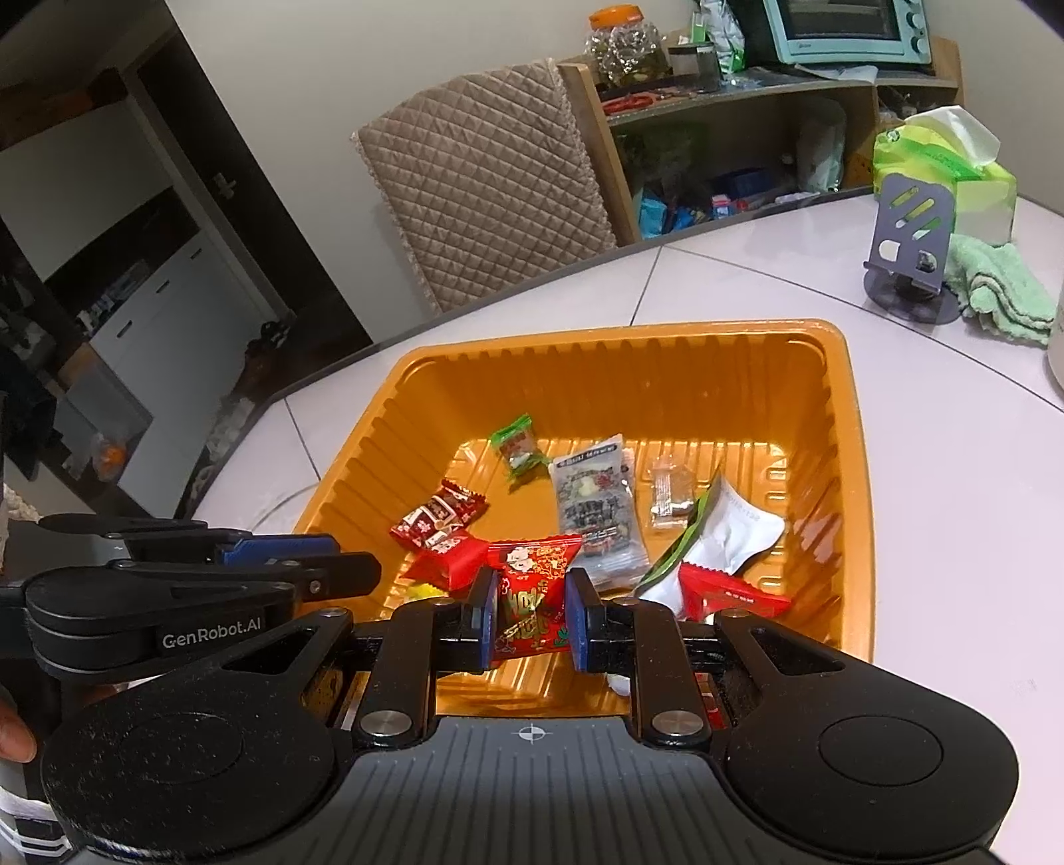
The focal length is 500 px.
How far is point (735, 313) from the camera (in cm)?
34.7
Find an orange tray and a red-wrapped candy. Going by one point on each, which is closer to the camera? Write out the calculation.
Orange tray: pixel (759, 400), depth ≈ 24.8 cm
Red-wrapped candy: pixel (530, 569), depth ≈ 14.5 cm
Depths: 14.5 < 24.8
Closer: red-wrapped candy
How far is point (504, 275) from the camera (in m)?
1.039
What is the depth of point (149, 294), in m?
1.828
